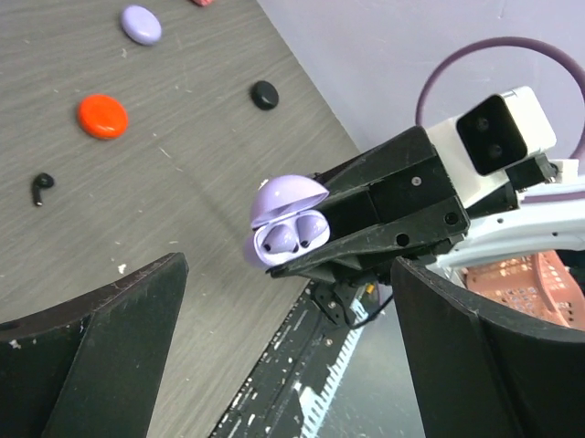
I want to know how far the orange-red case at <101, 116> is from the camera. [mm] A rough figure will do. 381
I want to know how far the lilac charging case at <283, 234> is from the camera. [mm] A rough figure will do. 170
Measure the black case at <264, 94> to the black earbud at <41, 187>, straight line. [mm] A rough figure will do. 345
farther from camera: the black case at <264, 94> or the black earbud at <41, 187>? black case
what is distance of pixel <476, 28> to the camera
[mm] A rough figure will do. 575
